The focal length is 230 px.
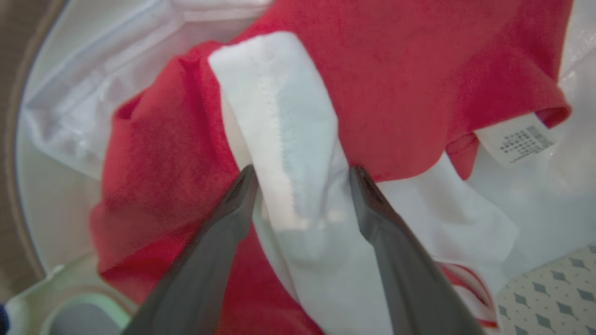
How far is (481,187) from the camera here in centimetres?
13.1

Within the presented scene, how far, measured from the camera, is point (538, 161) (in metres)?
0.129

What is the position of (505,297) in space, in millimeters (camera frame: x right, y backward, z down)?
(125, -131, 85)

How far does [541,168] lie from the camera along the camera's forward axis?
130 mm

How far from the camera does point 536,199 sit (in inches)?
5.24

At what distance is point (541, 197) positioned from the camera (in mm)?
132

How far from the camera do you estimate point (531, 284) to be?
5.03 inches

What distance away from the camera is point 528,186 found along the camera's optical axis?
5.22 inches

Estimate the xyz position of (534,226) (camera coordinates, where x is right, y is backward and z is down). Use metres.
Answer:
(0.147, -0.135, 0.043)

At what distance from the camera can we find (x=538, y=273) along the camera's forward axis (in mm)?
130

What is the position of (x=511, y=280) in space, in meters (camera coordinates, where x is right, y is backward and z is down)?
(0.133, -0.136, 0.077)

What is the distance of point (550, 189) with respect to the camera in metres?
0.131
